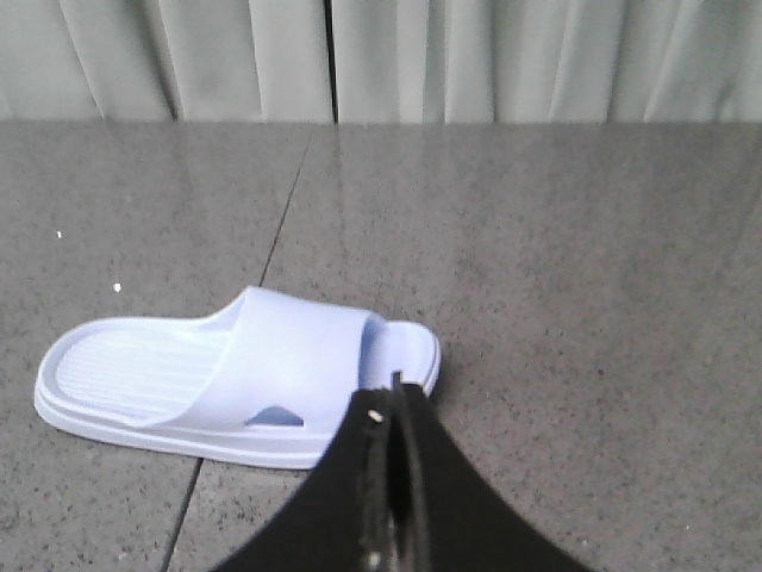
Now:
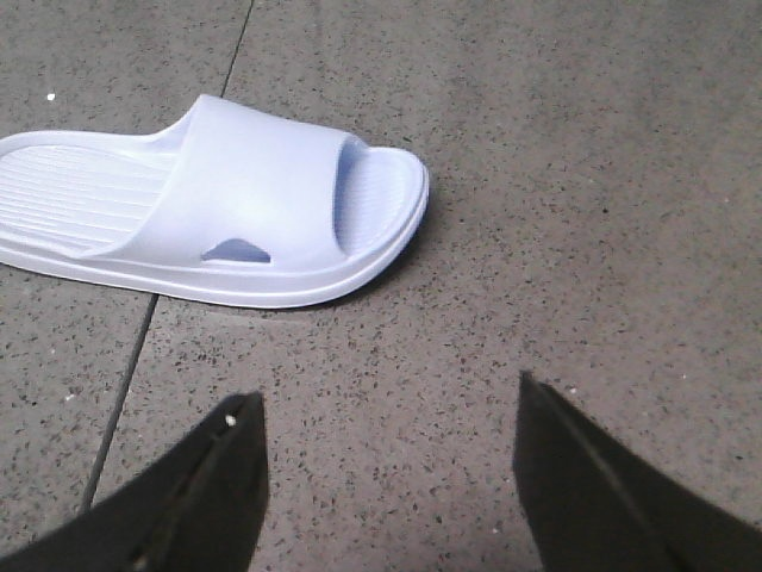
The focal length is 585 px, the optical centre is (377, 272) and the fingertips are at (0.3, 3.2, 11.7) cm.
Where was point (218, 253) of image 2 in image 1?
[259, 419]
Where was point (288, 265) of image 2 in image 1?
[319, 428]
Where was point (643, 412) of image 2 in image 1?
[652, 563]
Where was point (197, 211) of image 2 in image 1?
[243, 383]
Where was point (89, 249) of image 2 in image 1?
[149, 419]
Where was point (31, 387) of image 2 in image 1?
[88, 547]
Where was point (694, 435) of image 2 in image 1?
out of view
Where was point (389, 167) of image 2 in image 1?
[406, 338]
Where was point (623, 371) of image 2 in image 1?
[629, 522]
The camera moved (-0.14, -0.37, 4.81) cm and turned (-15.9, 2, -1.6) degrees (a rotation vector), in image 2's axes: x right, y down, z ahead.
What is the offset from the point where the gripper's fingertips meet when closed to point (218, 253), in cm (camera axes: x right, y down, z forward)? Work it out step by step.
In image 1: (259, 419)
Lens distortion: small
With the camera's turn undone = (259, 419) rotated by (15.9, -2, 1.6) degrees = (239, 251)
Shift in x = 239 − 218 = 21 px
Pixels from centre = 239 − 377 = -138 px
Depth = (focal length × move right − pixels from centre × move ahead) / shift = (585 × (-0.14) − (-138) × 4.81) / 21 = (-81.9 − (-663.78)) / 21 = 581.88 / 21 = 27.7 cm
Right of the camera = (x − centre x) × depth / focal length = (218 − 377) × 27.7 / 585 = -7.5 cm
Down from the camera = (y − centre y) × depth / focal length = (253 − 272) × 27.7 / 585 = -0.9 cm
From the fingertips = (right, down, depth) − fingertips = (-7.5, -0.9, 27.7) − (0.3, 3.2, 11.7) = (-7.8, -4.1, 16.0) cm
Between the fingers? no
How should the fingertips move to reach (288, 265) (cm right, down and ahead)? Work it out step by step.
In image 1: (319, 428)
Lens distortion: small, but the point shifts too little to triangulate reliably
Depth ≈ 27.5 cm
Right of the camera = (x − centre x) × depth / focal length = (288 − 377) × 27.5 / 585 = -4.2 cm
Down from the camera = (y − centre y) × depth / focal length = (265 − 272) × 27.5 / 585 = -0.3 cm
From the fingertips = (right, down, depth) − fingertips = (-4.2, -0.3, 27.5) − (0.3, 3.2, 11.7) = (-4.5, -3.5, 15.8) cm
Between the fingers? no
